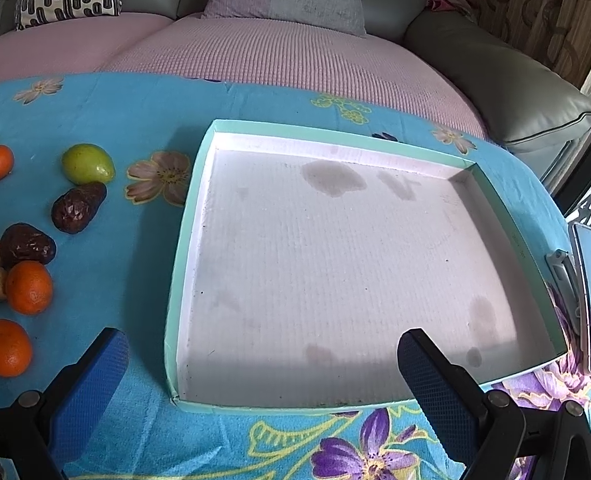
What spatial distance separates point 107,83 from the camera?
1.107 feet

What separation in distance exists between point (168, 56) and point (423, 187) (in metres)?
0.44

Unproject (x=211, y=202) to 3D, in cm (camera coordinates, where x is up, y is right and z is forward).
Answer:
(2.9, -6.5, 24.0)

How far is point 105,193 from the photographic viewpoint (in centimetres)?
22.1

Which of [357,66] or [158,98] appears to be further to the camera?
[357,66]

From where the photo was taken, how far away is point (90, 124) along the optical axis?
28.1cm

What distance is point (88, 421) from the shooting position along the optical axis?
0.211 ft

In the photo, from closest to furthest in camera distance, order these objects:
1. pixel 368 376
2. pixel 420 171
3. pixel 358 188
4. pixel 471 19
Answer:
1. pixel 368 376
2. pixel 358 188
3. pixel 420 171
4. pixel 471 19

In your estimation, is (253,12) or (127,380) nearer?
(127,380)

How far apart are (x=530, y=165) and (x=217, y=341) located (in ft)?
2.29

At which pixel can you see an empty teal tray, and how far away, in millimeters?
[190, 215], 193 millimeters

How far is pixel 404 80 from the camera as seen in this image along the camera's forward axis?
1.682ft

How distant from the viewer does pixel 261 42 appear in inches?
19.45

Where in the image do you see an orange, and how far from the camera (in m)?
[5,347], 0.115 m

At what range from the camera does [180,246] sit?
175 mm

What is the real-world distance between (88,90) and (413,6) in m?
0.98

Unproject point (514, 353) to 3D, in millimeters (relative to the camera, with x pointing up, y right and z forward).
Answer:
(-92, 184, 205)

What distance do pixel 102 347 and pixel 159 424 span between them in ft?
0.28

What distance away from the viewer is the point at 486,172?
0.37 meters
